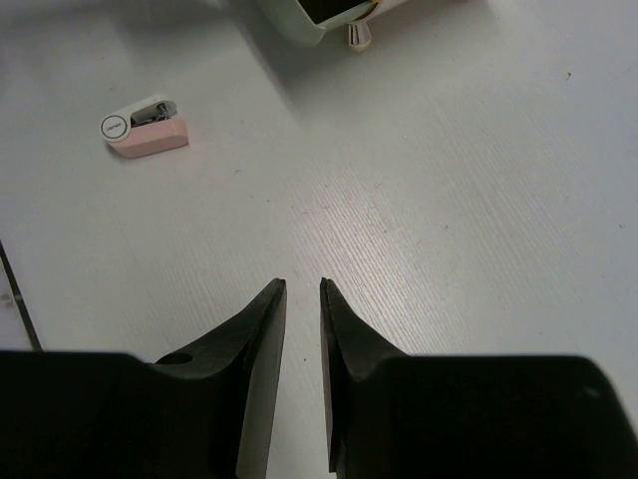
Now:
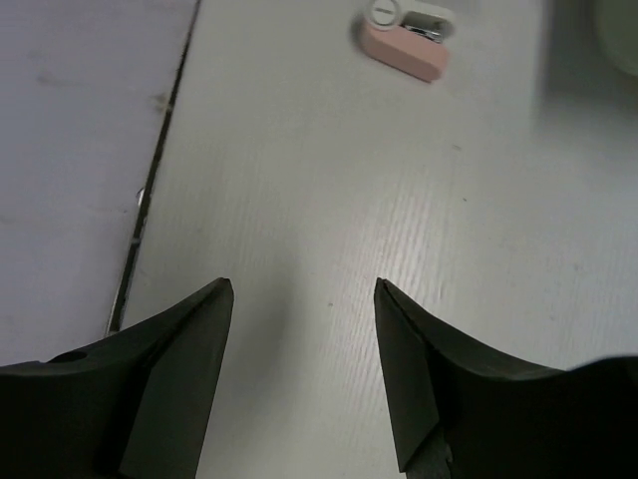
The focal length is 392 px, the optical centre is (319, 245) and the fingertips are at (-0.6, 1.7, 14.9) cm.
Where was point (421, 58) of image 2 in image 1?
[164, 136]
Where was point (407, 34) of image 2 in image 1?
[142, 128]
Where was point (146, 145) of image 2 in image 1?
[17, 335]
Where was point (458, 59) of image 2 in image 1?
[193, 117]
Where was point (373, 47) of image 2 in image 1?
[128, 152]
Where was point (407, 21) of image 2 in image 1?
[135, 120]
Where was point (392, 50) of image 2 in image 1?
[140, 145]
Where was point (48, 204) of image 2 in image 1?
out of view
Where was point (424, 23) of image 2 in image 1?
[149, 113]
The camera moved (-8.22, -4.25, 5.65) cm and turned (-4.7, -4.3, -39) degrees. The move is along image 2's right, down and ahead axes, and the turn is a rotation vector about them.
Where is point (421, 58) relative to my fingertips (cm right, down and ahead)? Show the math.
Match in image 1: (164, 136)
Lens distortion: small
Without the rotation = (164, 136) rotated by (4.7, 4.3, 39) degrees = (304, 39)
Parallax in x = 304 − 421 = -117 px
Pixels from centre = 304 − 319 = -15 px
Depth = (focal length × move right − pixels from centre × move ahead) / parallax = (392 × (-8.22) − (-15) × 5.65) / (-117) = (-3222.24 − (-84.75)) / (-117) = -3137.49 / (-117) = 26.8 cm
Right of the camera ≈ 7.1 cm
Down from the camera ≈ -12.9 cm
Offset = (right, down, depth) − fingertips = (7.1, -12.9, 26.8) − (-0.6, 1.7, 14.9) = (7.7, -14.6, 11.9) cm
Between the fingers? no
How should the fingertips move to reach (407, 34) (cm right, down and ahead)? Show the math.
Match in image 1: (142, 128)
Lens distortion: small
Without the rotation = (142, 128) rotated by (4.7, 4.3, 39) degrees = (292, 19)
Parallax in x = 292 − 407 = -115 px
Pixels from centre = 292 − 319 = -27 px
Depth = (focal length × move right − pixels from centre × move ahead) / parallax = (392 × (-8.22) − (-27) × 5.65) / (-115) = (-3222.24 − (-152.55)) / (-115) = -3069.69 / (-115) = 26.7 cm
Right of the camera ≈ 6.1 cm
Down from the camera ≈ -14.5 cm
Offset = (right, down, depth) − fingertips = (6.1, -14.5, 26.7) − (-0.6, 1.7, 14.9) = (6.7, -16.2, 11.8) cm
Between the fingers? no
